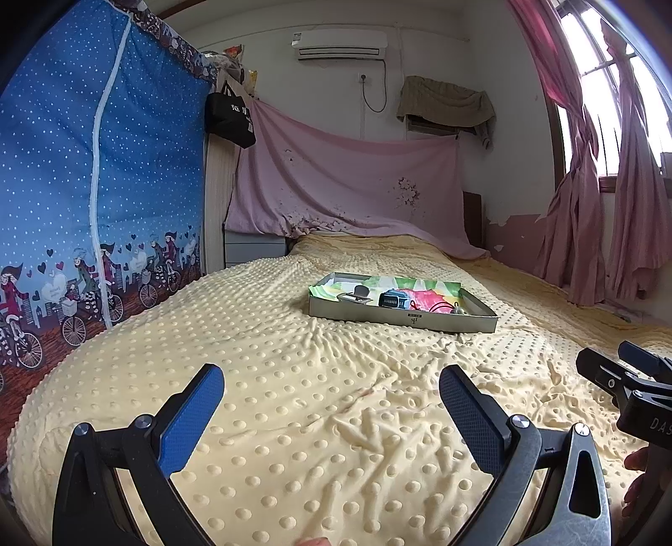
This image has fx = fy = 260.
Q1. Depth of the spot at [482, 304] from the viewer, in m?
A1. 0.489 meters

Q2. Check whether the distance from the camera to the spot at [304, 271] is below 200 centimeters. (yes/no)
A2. Yes

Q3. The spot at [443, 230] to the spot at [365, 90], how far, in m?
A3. 1.338 meters

